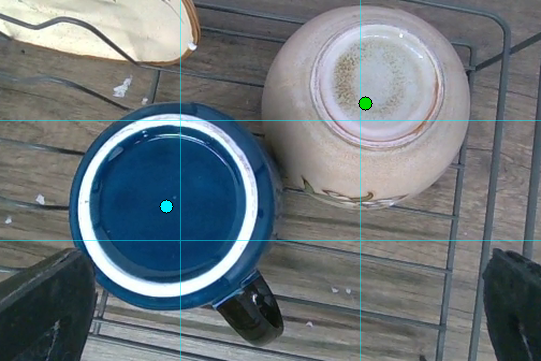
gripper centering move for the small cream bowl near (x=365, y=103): 1.3 inches right / 0.0 inches up
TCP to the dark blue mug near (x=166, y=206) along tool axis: 2.4 inches
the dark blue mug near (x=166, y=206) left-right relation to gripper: left
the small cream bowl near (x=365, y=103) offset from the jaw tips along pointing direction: 4.0 inches
